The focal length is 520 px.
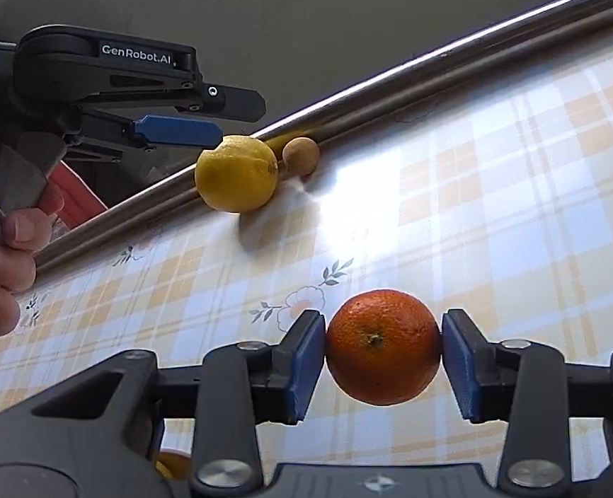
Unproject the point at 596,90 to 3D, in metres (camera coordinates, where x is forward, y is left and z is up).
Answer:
(0.252, -0.160, 0.086)

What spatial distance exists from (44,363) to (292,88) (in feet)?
4.022

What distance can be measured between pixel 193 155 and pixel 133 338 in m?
1.383

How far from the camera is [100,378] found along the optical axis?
0.086 meters

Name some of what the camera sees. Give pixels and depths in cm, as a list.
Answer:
- yellow lemon (236,183): 35.9 cm
- long steel pole (525,29): 29.5 cm
- small round brown fruit (302,155): 36.4 cm

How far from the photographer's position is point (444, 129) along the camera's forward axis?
1.024ft

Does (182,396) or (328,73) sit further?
(328,73)

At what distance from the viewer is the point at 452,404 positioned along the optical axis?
0.658ft

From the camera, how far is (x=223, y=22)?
138.0 cm

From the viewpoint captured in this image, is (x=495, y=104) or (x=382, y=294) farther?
(x=495, y=104)

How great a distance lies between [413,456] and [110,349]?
274 millimetres

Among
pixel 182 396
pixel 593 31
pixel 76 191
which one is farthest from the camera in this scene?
pixel 76 191

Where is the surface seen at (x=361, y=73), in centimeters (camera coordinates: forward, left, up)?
(143.7, -15.0, 49.8)

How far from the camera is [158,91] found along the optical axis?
0.238 m

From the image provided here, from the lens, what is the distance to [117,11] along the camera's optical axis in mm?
1397

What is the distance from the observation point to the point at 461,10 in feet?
4.066

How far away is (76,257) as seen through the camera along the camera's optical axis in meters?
0.553

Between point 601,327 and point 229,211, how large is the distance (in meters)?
0.293
